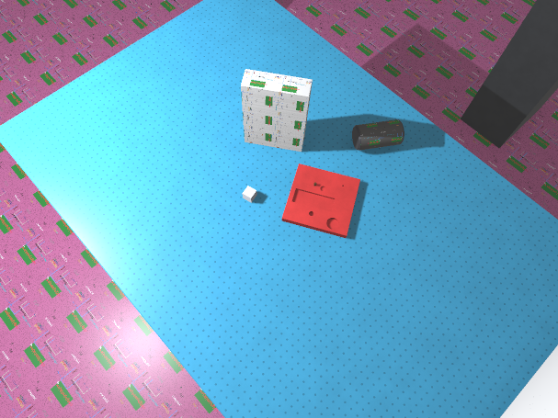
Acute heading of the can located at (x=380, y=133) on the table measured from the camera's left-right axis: 10 deg
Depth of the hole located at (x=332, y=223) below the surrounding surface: 0.3 in
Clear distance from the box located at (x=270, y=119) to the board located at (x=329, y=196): 1.8 in
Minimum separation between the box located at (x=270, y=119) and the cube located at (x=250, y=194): 5.6 in
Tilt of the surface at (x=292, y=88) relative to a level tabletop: 1 deg
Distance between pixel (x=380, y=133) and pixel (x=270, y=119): 11.3 in
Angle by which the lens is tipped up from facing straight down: 26 deg
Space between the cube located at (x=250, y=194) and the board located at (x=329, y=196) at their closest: 3.2 in
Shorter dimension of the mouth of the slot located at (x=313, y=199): 1.6 in
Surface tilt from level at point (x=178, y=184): 0 deg
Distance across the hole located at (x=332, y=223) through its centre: 1.2 in
